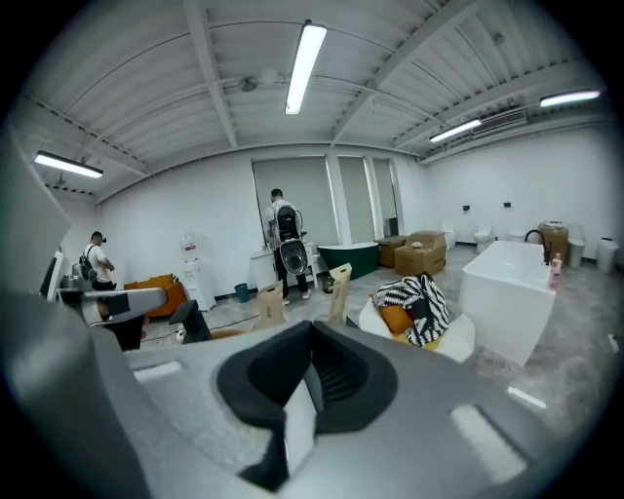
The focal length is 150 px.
Measure pixel (357, 238) to pixel (177, 269), straight line. Answer in centimetres.
385 centimetres

Measure pixel (315, 112) to pixel (317, 287), straight line. Answer in centimetres.
299 centimetres

Measure pixel (201, 335) to pixel (207, 144), straight line. Answer in centimetres.
321 centimetres

Camera-to-pixel (207, 144) range? Answer in centimetres.
200 centimetres

Pixel (201, 335) is how far from the camera? Answer in centimetres.
25 centimetres

